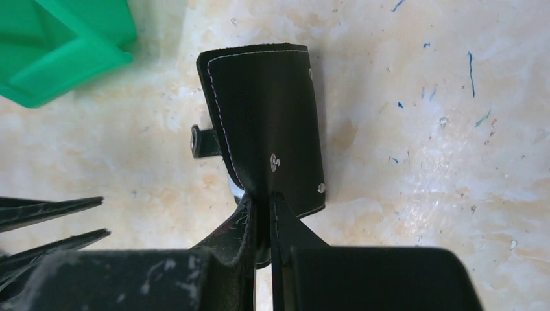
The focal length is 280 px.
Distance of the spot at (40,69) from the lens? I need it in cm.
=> 20.2 cm
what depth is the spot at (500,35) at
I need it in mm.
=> 145 mm
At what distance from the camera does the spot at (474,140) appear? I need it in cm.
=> 16.0 cm
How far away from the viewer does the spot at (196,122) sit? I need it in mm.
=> 219 mm
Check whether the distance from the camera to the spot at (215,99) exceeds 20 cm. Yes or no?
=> no
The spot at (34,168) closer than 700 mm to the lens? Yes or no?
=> yes
